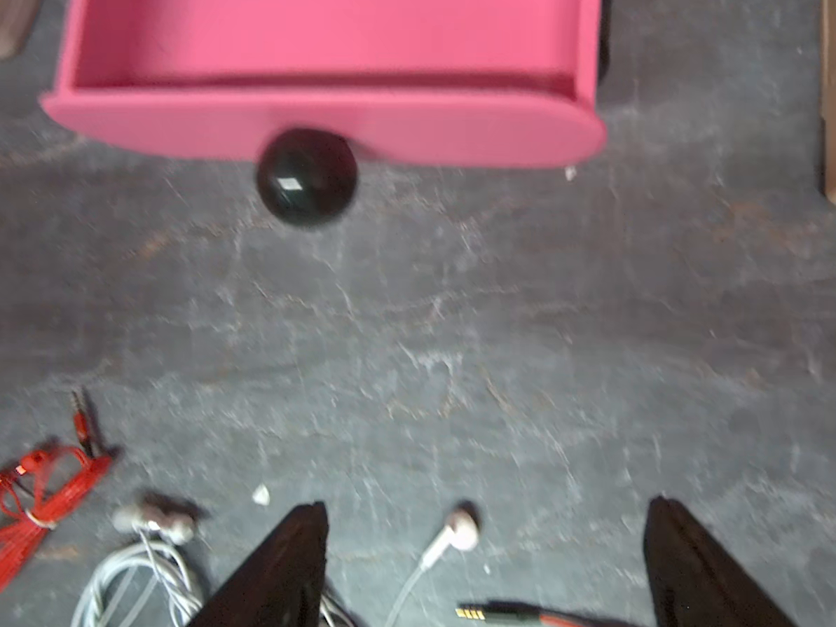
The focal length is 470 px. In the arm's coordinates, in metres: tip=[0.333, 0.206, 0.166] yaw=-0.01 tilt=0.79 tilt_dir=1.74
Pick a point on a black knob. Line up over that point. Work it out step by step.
Black knob: pixel (307, 164)
Spot straight below the gripper: (533, 467)
Offset right in the image ≈ -0.053 m
Offset up in the image ≈ 0.085 m
Image right, in the arm's axes = (cos(yaw), sin(yaw)) = (cos(-0.01), sin(-0.01)) = (1.000, -0.010)
Image up, in the arm's axes = (-sin(yaw), cos(yaw)) = (0.010, 1.000)
Move = offset right × image right + offset up × image up = -0.053 × (1.000, -0.010) + 0.085 × (0.010, 1.000) = (-0.052, 0.086) m
New position = tip + move = (0.333, 0.206) + (-0.052, 0.086) = (0.281, 0.292) m
Length of the move = √((-0.052)² + 0.086²) = 0.100 m
Already lined up (within 0.02 m)? 0.100 ≥ 0.02, so no
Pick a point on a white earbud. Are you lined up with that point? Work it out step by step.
White earbud: pixel (457, 535)
Spot straight below the gripper: (533, 467)
Offset right in the image ≈ -0.037 m
Offset up in the image ≈ -0.028 m
Image right, in the arm's axes = (cos(yaw), sin(yaw)) = (cos(-0.01), sin(-0.01)) = (1.000, -0.010)
Image up, in the arm's axes = (-sin(yaw), cos(yaw)) = (0.010, 1.000)
Move = offset right × image right + offset up × image up = -0.037 × (1.000, -0.010) + (-0.028) × (0.010, 1.000) = (-0.037, -0.028) m
New position = tip + move = (0.333, 0.206) + (-0.037, -0.028) = (0.296, 0.178) m
Length of the move = √((-0.037)² + (-0.028)²) = 0.046 m
Lined up (within 0.02 m)? 0.046 ≥ 0.02, so no
